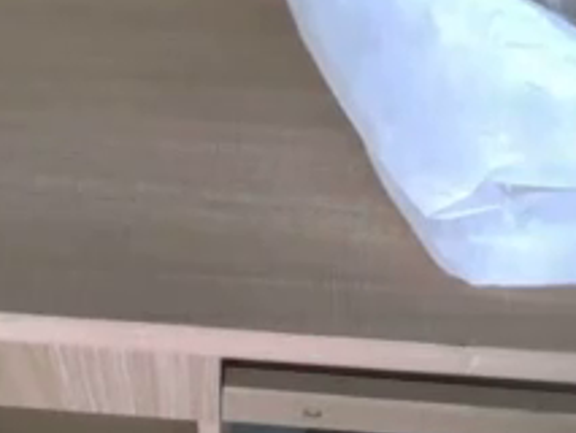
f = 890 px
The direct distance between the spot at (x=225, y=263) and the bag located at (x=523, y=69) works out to 7 inches.
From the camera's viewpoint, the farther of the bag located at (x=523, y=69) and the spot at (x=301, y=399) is the spot at (x=301, y=399).
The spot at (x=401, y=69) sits 15 inches from the camera.
